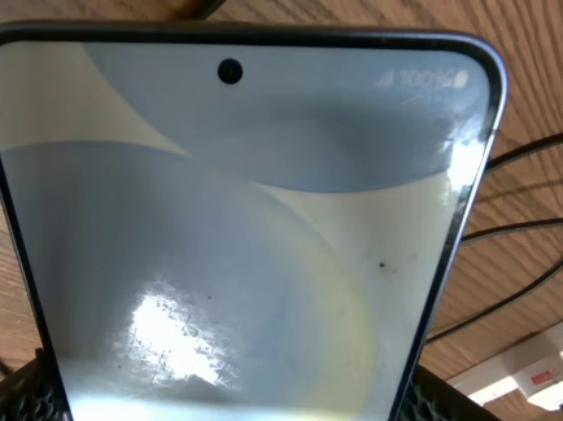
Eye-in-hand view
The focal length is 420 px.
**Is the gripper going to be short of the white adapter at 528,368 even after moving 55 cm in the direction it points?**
No

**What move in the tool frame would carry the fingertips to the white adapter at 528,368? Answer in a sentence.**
Go 28.8 cm right, 22.5 cm down and 23.8 cm forward.

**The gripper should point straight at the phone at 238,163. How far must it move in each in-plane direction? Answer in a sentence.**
Shift it 0.2 cm right and 5.3 cm up.

